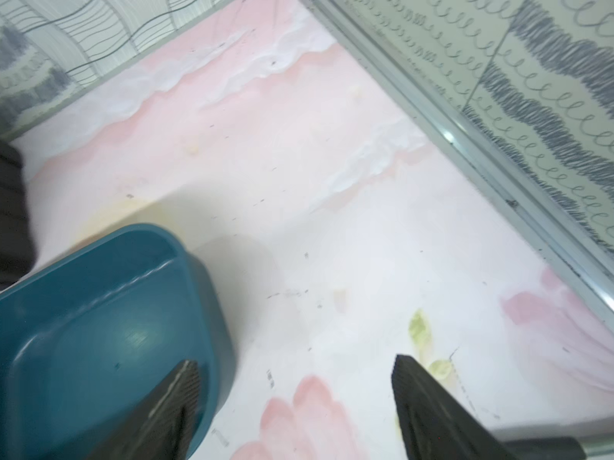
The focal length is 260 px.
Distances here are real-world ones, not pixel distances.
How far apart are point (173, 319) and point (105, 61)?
37.6cm

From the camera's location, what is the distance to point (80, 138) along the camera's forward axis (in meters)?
0.328

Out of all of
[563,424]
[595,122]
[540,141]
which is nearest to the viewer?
[563,424]

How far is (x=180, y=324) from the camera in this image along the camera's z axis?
0.240 meters

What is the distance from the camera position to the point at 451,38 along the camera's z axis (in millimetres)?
283

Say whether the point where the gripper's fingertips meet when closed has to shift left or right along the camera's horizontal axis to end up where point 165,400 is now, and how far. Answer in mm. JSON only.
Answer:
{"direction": "left", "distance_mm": 35}

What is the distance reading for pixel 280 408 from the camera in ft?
0.709

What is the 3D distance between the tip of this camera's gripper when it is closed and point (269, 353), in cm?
14.6

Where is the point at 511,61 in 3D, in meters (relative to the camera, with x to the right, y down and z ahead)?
(0.187, -0.144, 0.245)

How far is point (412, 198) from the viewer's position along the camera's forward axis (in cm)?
25.5

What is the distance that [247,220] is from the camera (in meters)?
0.267

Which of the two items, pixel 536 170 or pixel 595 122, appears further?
pixel 536 170

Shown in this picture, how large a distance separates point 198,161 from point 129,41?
0.237 meters

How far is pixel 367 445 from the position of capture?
0.204m

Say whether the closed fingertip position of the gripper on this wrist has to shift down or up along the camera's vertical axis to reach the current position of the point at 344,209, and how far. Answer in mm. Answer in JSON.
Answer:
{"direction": "up", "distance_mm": 68}

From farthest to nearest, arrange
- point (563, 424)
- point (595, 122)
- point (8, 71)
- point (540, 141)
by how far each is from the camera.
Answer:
point (8, 71) > point (540, 141) > point (595, 122) > point (563, 424)

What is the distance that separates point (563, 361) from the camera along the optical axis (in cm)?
20.6

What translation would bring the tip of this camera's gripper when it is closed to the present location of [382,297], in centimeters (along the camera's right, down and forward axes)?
(7.1, 0.6, 13.6)

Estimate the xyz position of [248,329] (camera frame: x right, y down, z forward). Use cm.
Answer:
(-5.4, 8.5, 23.6)

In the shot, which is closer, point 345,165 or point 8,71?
point 345,165

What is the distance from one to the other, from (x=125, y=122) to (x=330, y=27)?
29.5 centimetres

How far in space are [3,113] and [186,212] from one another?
1.112ft

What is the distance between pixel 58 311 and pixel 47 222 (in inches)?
4.77

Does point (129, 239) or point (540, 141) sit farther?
point (540, 141)

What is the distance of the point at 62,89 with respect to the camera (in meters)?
0.358

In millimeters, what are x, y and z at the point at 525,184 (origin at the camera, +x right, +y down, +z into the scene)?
(212, -42, 263)

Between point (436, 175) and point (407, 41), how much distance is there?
0.196 m
